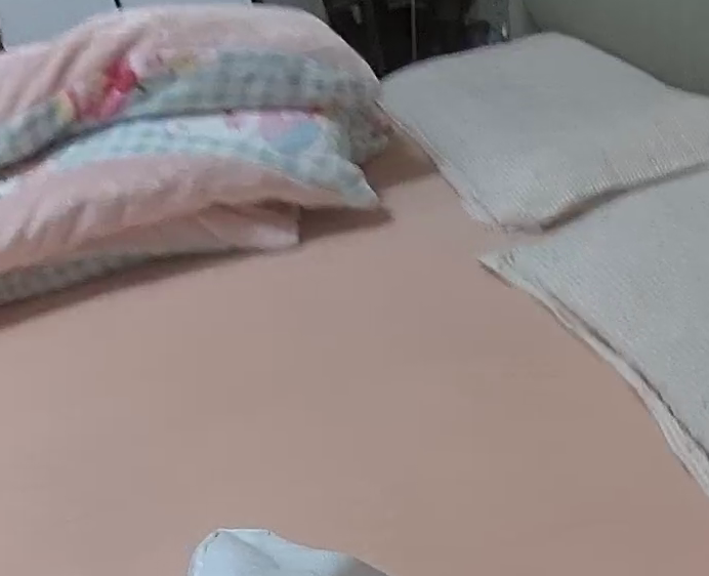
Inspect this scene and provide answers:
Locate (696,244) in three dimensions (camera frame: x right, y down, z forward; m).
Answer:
(0.321, -0.057, 0.546)

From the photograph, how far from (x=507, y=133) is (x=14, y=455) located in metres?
0.72

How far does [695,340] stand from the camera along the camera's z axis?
0.46 meters

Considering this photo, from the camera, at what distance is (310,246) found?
0.78m

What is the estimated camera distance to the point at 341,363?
0.59 meters

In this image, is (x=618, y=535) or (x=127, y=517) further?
(x=127, y=517)

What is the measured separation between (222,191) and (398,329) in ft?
0.90

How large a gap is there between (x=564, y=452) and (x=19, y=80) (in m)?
0.75

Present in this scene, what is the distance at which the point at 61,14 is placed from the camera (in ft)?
5.86

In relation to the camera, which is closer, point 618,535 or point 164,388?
point 618,535

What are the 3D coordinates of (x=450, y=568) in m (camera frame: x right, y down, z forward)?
(0.064, 0.182, 0.387)

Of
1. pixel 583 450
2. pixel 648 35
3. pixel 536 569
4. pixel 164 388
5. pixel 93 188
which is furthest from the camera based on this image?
pixel 648 35

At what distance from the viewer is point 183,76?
730 millimetres

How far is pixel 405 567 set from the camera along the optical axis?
394mm

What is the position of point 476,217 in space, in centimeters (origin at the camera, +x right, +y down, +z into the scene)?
(14.6, -8.8, 76.0)

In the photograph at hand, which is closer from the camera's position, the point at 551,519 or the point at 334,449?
the point at 551,519

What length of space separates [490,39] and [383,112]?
1286mm

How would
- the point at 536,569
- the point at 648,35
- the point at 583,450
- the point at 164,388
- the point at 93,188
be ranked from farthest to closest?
1. the point at 648,35
2. the point at 93,188
3. the point at 164,388
4. the point at 583,450
5. the point at 536,569

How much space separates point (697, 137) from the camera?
709mm

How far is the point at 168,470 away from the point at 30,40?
186.4 cm

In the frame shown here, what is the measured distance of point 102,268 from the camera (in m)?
0.84

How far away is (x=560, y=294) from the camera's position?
1.903 feet

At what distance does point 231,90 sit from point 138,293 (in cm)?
27.8
